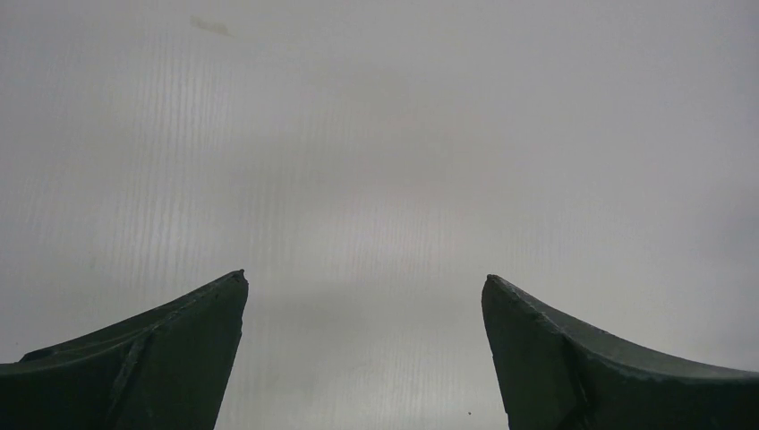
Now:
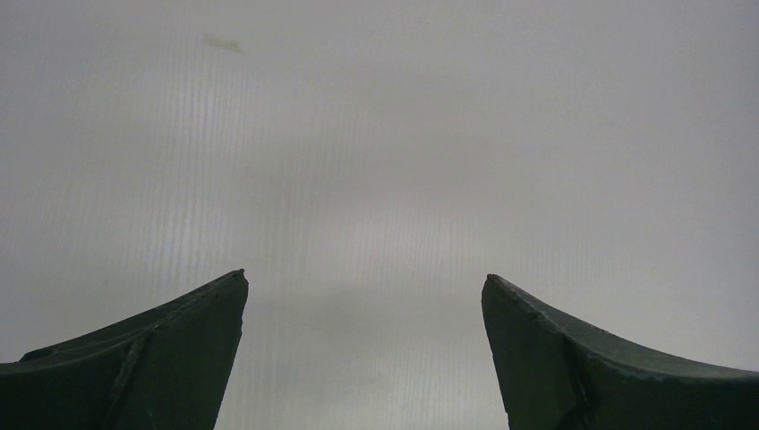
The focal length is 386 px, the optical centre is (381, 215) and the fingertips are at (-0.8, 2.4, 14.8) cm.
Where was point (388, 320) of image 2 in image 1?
[380, 315]
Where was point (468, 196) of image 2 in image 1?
[461, 194]
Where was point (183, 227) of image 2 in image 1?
[169, 226]
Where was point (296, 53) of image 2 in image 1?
[285, 43]
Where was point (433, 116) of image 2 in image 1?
[424, 112]
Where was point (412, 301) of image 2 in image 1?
[405, 297]
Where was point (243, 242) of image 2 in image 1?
[231, 240]
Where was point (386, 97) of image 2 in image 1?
[376, 92]
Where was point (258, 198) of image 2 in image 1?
[246, 195]
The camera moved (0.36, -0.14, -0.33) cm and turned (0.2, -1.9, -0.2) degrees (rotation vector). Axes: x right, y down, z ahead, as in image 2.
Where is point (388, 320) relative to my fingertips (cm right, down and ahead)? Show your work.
Same point in image 1: (380, 315)
Lens distortion: small
Without the rotation = (380, 315) rotated by (-0.2, 1.9, 0.2) degrees = (392, 317)
Shift in x = 392 − 388 = 4 px, too small to triangulate
Estimated depth ≈ 28.3 cm
Right of the camera = (x − centre x) × depth ÷ focal length = (388 − 381) × 28.3 ÷ 386 = 0.5 cm
Down from the camera = (y − centre y) × depth ÷ focal length = (320 − 215) × 28.3 ÷ 386 = 7.7 cm
From the fingertips = (right, down, depth) − fingertips = (0.5, 7.7, 28.3) − (-0.8, 2.4, 14.8) = (1.3, 5.3, 13.5) cm
Between the fingers? no
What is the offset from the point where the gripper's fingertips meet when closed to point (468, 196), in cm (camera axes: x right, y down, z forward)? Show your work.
Same point in image 1: (461, 194)
Lens distortion: small
Without the rotation = (461, 194) rotated by (-0.2, 1.9, 0.2) degrees = (475, 196)
Shift in x = 475 − 468 = 7 px, too small to triangulate
Estimated depth ≈ 31.0 cm
Right of the camera = (x − centre x) × depth ÷ focal length = (468 − 381) × 31.0 ÷ 386 = 7.0 cm
Down from the camera = (y − centre y) × depth ÷ focal length = (196 − 215) × 31.0 ÷ 386 = -1.5 cm
From the fingertips = (right, down, depth) − fingertips = (7.0, -1.5, 31.0) − (-0.8, 2.4, 14.8) = (7.8, -3.9, 16.2) cm
Between the fingers? no
